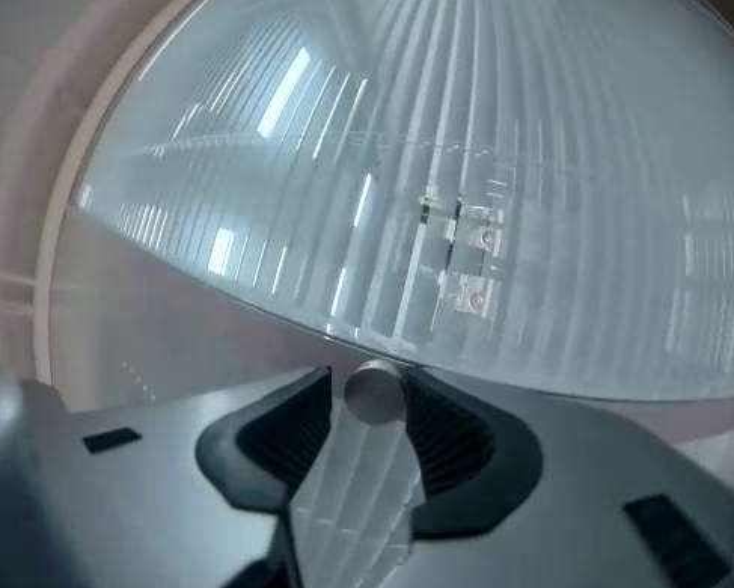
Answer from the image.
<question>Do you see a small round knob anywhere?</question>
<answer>yes</answer>
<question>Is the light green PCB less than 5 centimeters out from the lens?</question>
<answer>not found</answer>
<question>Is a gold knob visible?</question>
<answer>no</answer>
